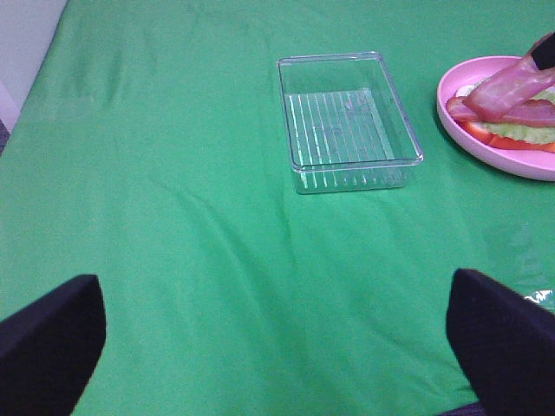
| the round pink plate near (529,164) left-right relation to gripper | Right. |
| the round pink plate distance along gripper axis | 12.7 inches. |
